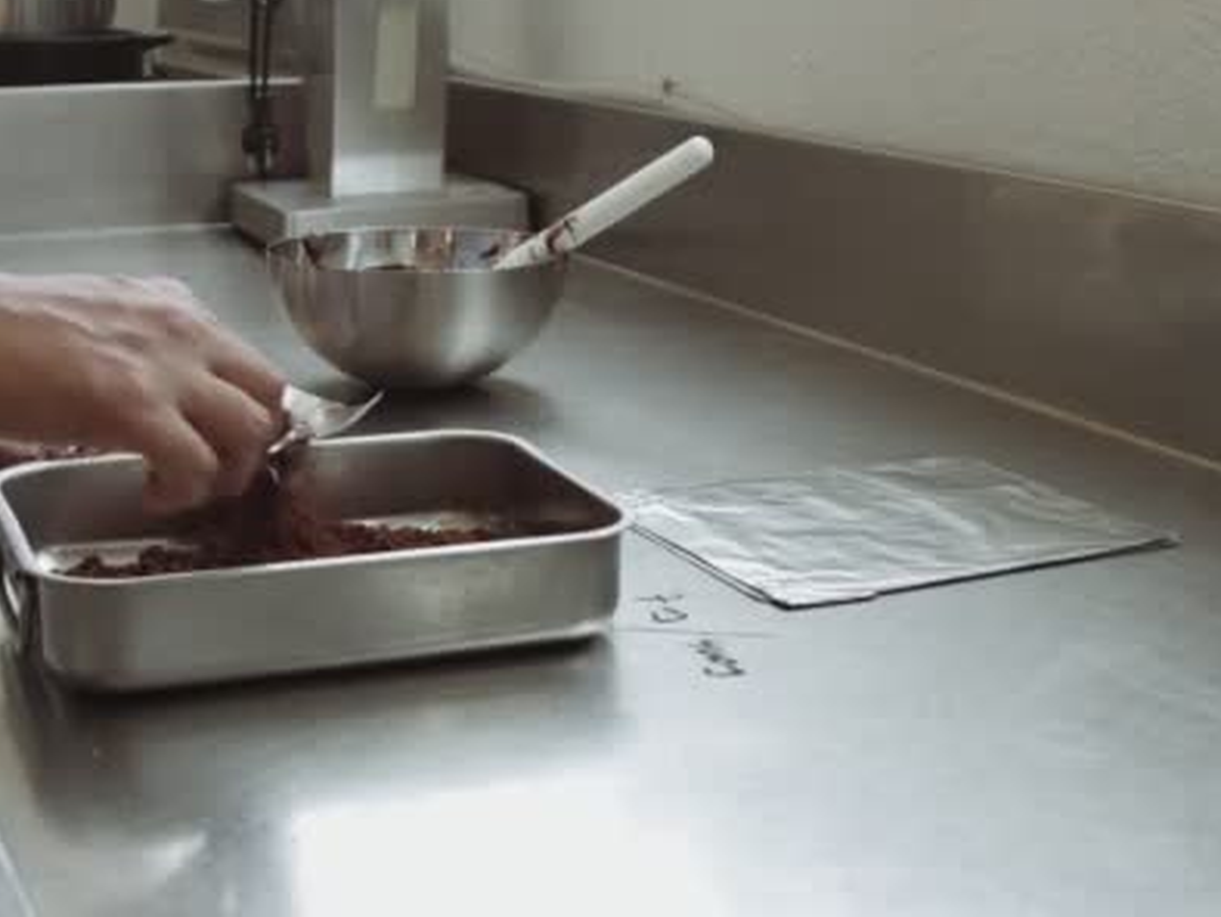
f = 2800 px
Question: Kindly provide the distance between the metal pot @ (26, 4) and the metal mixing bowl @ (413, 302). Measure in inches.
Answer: 48.4 inches

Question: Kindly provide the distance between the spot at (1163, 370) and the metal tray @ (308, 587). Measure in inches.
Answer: 27.2 inches

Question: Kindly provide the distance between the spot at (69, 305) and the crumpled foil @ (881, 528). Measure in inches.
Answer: 22.0 inches

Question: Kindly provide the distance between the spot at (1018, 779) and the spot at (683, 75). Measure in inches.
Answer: 46.7 inches

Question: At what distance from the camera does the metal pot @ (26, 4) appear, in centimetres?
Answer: 303.9 centimetres

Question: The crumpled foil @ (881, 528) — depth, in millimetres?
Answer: 1721 millimetres

